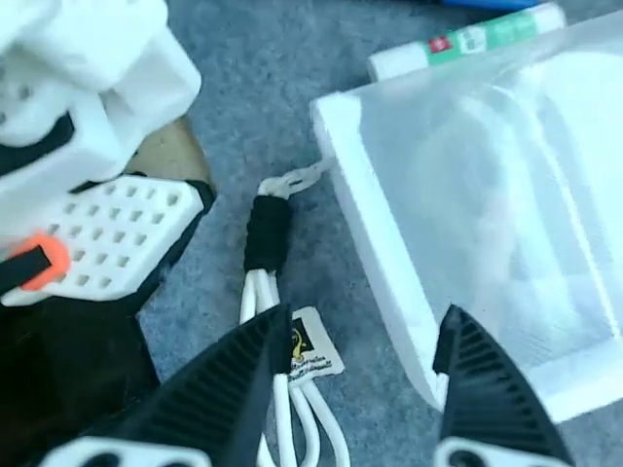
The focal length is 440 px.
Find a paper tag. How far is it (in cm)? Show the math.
Position in the image: (314, 354)
Edge pixels: (298, 310), (317, 376)
Size in pixels = sqrt((317 - 298)^2 + (376 - 310)^2) = 69 px
Physical size ≈ 2.7 cm
Depth = focal length * physical size / size in pixels = 440 * 2.7 / 69 = 17.2 cm
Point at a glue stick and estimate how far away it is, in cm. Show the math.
Position in the image: (524, 24)
Edge pixels: (462, 29), (470, 54)
Size in pixels = sqrt((470 - 462)^2 + (54 - 29)^2) = 26 px
Physical size ≈ 1.0 cm
Depth = focal length * physical size / size in pixels = 440 * 1.0 / 26 = 16.9 cm
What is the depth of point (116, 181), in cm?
17.5
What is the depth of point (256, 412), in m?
0.097
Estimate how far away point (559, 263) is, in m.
0.166
